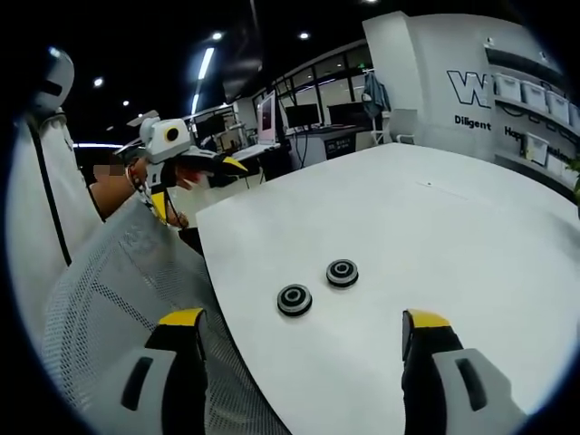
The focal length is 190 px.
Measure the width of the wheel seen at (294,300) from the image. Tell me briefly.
The wheel seen at (294,300) measures 4.2 cm across.

